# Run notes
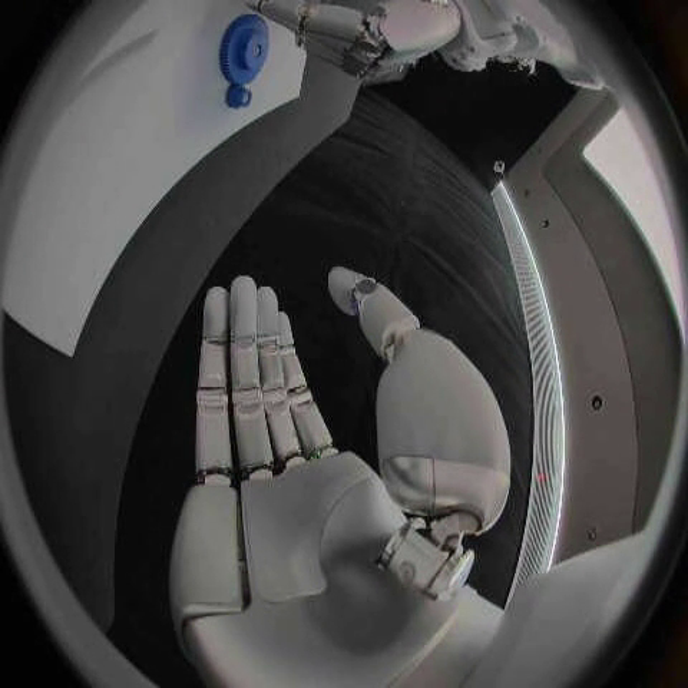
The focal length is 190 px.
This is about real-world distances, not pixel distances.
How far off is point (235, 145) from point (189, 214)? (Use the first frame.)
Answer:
0.086 metres
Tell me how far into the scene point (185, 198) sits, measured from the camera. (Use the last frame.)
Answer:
0.134 metres
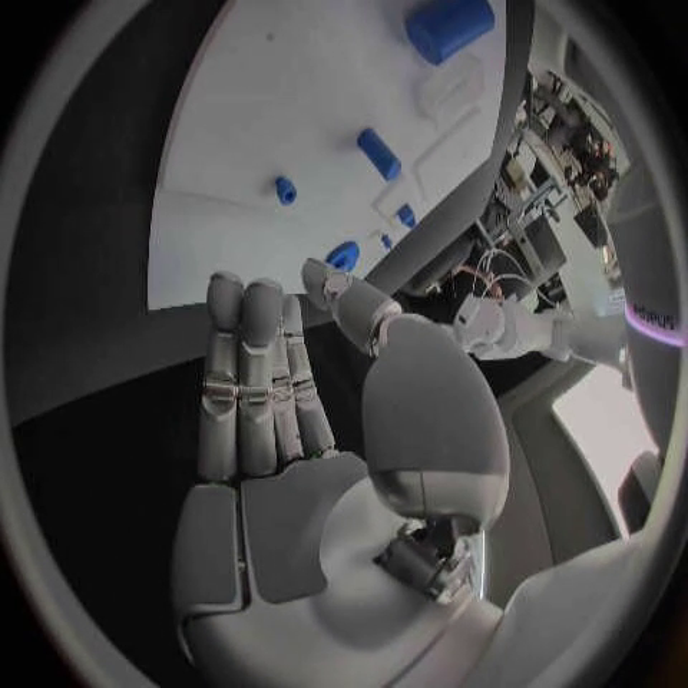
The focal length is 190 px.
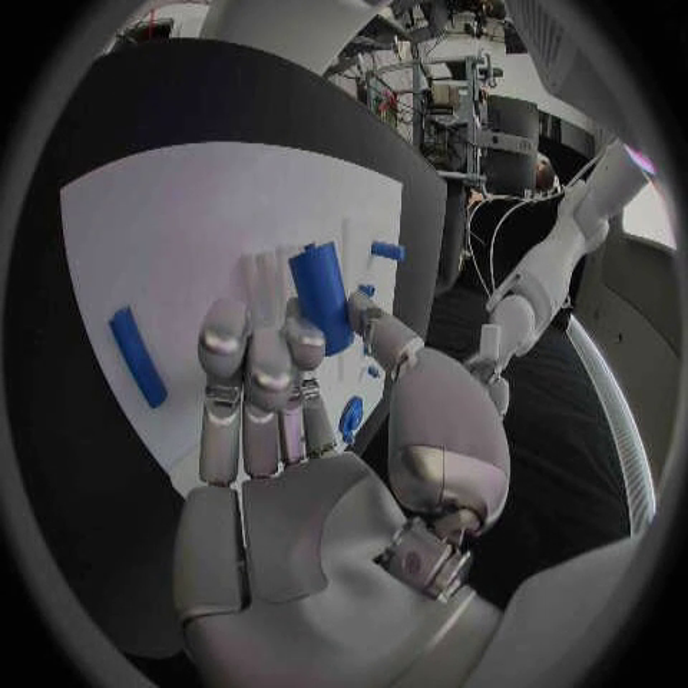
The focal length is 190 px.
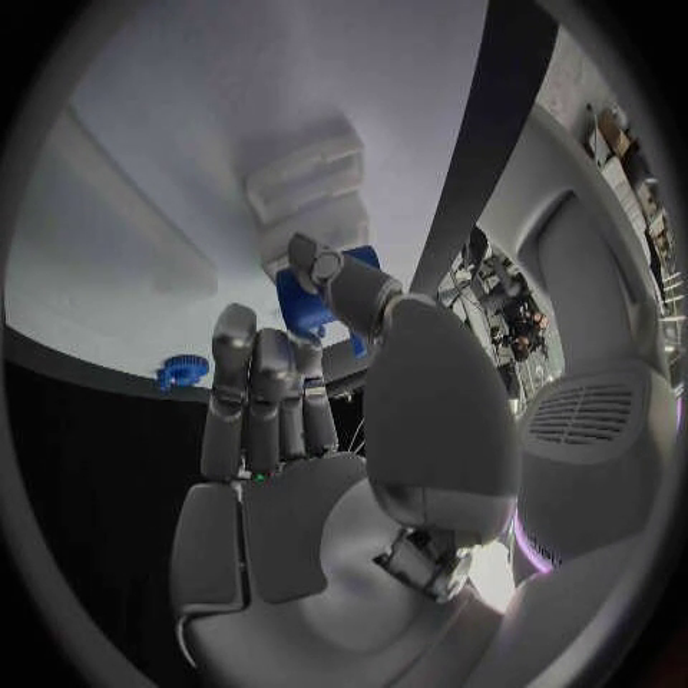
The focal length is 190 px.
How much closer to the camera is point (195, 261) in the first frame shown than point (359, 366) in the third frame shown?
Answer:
0.111 metres
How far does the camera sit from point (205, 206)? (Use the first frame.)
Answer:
0.170 metres
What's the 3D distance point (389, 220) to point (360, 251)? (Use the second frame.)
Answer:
0.064 metres
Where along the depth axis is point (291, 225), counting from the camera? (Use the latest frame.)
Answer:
0.107 metres
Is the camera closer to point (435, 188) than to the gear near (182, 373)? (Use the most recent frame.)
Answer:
Yes
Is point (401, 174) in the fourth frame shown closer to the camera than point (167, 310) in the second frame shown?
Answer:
Yes
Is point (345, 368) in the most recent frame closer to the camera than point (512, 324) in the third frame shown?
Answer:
No
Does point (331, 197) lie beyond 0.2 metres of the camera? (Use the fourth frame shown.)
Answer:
No
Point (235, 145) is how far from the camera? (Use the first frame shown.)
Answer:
0.162 metres
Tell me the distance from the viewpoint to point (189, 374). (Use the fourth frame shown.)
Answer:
0.204 metres
